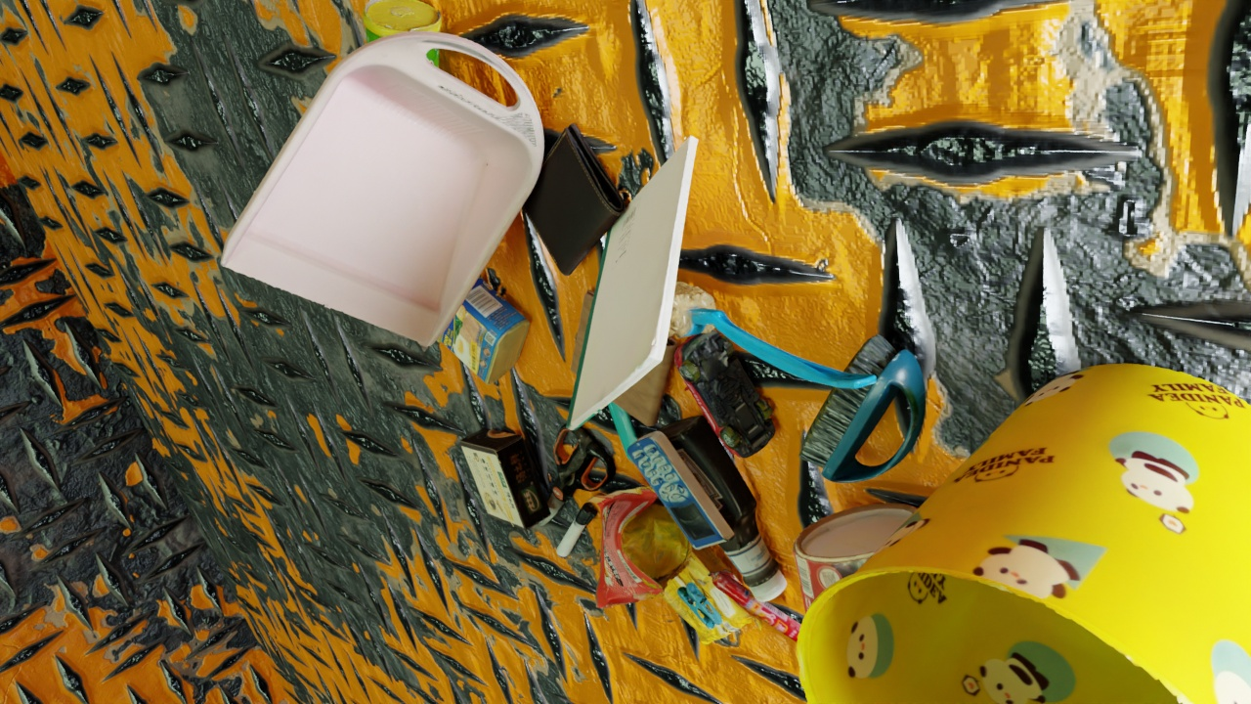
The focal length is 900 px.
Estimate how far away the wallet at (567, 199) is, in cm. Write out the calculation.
Opposite edges: (574, 124), (565, 275)
True span ≈ 14.0 cm
Span in the image = sqrt((574 - 565)^2 + (275 - 124)^2) = 151 px
Distance = focal length * true span / span in the image = 900 * 14.0 / 151 = 83.4 cm
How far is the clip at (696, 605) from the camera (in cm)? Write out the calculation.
Opposite edges: (683, 586), (718, 624)
True span ≈ 5.5 cm
Span in the image = sqrt((718 - 683)^2 + (624 - 586)^2) = 52 px
Distance = focal length * true span / span in the image = 900 * 5.5 / 52 = 95.2 cm
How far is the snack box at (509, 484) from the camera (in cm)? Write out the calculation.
Opposite edges: (484, 429), (529, 528)
True span ≈ 13.5 cm
Span in the image = sqrt((529 - 484)^2 + (528 - 429)^2) = 109 px
Distance = focal length * true span / span in the image = 900 * 13.5 / 109 = 111.5 cm
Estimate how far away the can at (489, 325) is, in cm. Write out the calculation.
Opposite edges: (457, 310), (517, 360)
True span ≈ 8.7 cm
Span in the image = sqrt((517 - 457)^2 + (360 - 310)^2) = 78 px
Distance = focal length * true span / span in the image = 900 * 8.7 / 78 = 100.4 cm
